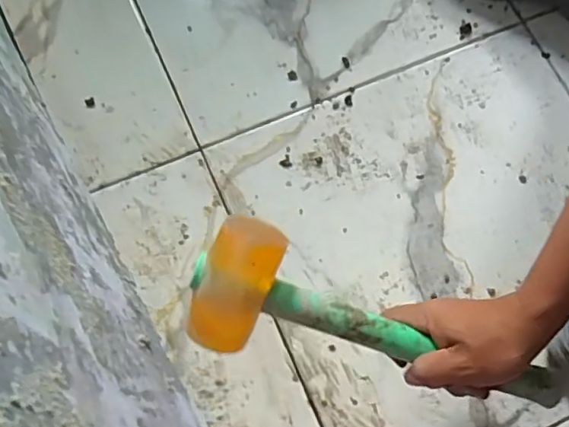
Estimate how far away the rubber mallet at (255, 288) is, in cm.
43.2
